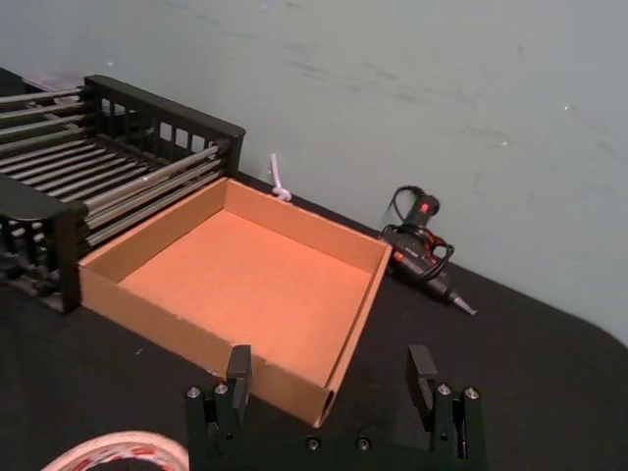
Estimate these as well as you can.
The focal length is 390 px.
Question: Give the 3D distance separating point [610, 167] and point [284, 420]. Use cm. Tell me briefly.
Answer: About 40.3cm.

Question: Checking: how far is point [444, 427] from my camera right now (cm)? Answer in a sentence.
Answer: It's 14.3cm away.

Question: Need depth of point [284, 420] from the camera. Use cm. Tell me briefly.
Answer: Roughly 25.4cm from the viewpoint.

Question: Work out how far point [610, 167] is from the camera's viewpoint. Use cm. Tell me briefly.
Answer: Estimated at 39.4cm.

Question: Which is the more distant of point [425, 252] and point [216, 85]? Answer in a sentence.
Answer: Point [216, 85] is more distant.

Question: What's the camera depth reading for point [154, 108] (cm)? Tell me briefly.
Answer: Roughly 43.6cm from the viewpoint.

Question: For this image, determine the depth of point [181, 392]. Use cm. Answer in a sentence.
Answer: It's roughly 25.2cm from the lens.

Question: In three-dimensional space, how far apart are point [181, 392] and point [444, 427] (cm)? Tell me briefly.
Answer: Roughly 17.7cm in a straight line.

